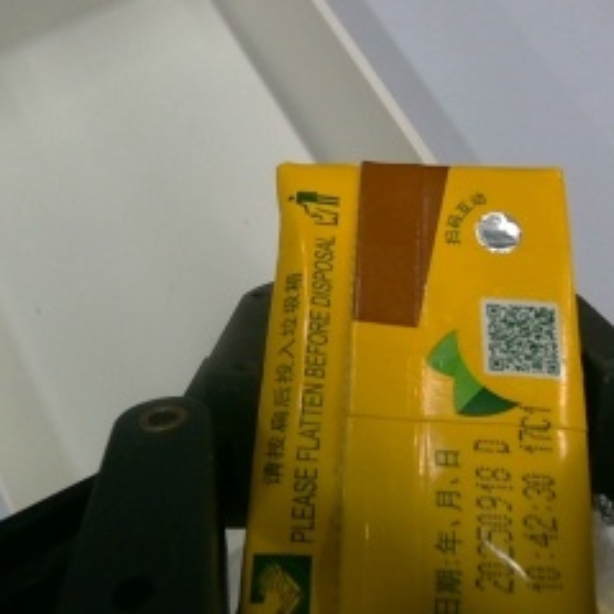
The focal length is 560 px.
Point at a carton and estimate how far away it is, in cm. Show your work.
Position in the image: (423, 385)
Endpoints: (262, 387), (582, 387)
Size in the image = 582 - 262 = 320 px
True size ≈ 4.4 cm
Distance from the camera = focal length × true size / size in the image = 560 × 4.4 / 320 = 7.7 cm
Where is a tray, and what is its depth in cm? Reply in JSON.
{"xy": [257, 49], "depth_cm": 30.4}
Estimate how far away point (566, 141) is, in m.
0.30
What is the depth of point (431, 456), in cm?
7.3
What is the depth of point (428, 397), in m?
0.07
